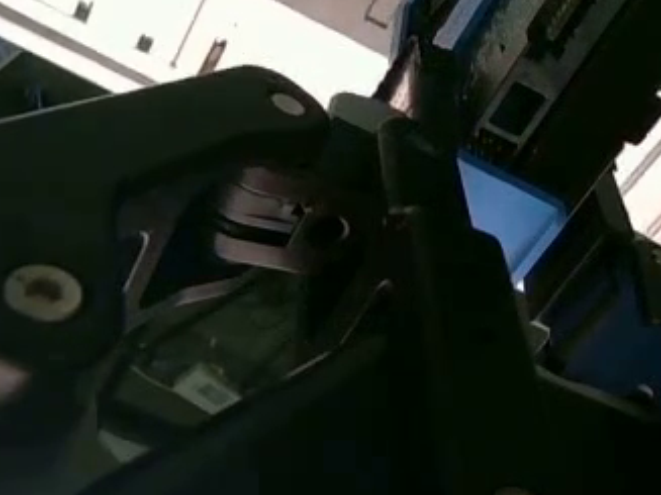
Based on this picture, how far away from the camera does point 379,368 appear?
8.2 cm

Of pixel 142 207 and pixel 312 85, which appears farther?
pixel 312 85

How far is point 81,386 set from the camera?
0.069 m

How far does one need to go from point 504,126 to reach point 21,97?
150.0 cm

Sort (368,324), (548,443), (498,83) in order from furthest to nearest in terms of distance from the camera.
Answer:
(498,83) → (368,324) → (548,443)

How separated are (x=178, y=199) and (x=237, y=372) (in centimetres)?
181.6

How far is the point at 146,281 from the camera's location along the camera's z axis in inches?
3.89

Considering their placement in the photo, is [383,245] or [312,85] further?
[312,85]

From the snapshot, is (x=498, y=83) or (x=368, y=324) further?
(x=498, y=83)

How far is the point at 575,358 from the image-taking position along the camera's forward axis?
0.395 feet

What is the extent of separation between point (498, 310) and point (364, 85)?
437mm

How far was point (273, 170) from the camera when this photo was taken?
0.341 feet

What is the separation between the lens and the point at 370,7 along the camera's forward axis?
0.460m

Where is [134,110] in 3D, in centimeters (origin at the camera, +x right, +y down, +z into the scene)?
(-2.2, -1.6, 9.5)

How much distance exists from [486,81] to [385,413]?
0.228 ft

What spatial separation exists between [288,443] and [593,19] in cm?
7.8

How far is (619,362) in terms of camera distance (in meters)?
0.107

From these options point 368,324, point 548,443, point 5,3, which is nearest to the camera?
point 548,443

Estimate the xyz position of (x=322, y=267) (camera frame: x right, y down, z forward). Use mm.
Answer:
(-1, 3, 111)

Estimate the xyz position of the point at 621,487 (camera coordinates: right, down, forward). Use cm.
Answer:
(2.9, 2.4, 7.9)

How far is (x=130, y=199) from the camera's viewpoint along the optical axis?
0.086 meters

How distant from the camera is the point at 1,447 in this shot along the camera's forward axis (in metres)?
0.070

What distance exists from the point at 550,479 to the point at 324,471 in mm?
19
